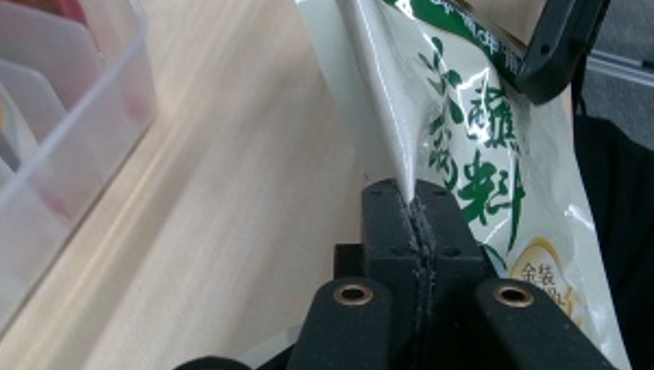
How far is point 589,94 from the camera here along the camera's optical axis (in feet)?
3.86

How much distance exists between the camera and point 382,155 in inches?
4.48

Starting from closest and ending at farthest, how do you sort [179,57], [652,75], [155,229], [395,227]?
[395,227] → [155,229] → [179,57] → [652,75]

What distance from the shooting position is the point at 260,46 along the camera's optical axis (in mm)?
265

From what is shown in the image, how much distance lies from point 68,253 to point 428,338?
0.530 feet

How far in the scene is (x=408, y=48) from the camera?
11.5cm

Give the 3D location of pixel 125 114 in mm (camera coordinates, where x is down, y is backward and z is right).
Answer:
(-29, -199, -82)

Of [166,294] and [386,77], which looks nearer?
[386,77]

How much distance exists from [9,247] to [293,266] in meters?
0.09

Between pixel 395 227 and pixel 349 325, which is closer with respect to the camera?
pixel 349 325

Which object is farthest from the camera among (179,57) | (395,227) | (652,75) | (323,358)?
(652,75)

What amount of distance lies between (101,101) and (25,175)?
0.127 ft

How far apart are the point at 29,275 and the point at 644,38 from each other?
1.58 m

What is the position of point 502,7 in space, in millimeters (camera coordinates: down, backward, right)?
(-114, -296, 113)

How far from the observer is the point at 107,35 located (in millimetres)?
205

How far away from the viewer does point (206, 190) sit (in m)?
0.21

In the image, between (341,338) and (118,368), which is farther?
(118,368)

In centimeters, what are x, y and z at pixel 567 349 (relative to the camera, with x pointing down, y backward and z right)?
(2.1, -5.9, 3.1)

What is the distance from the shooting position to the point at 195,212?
0.667 ft

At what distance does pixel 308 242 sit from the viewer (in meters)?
0.20

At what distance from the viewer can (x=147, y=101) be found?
215mm

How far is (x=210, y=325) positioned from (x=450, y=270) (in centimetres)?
12.3

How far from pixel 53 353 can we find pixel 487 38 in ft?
0.59
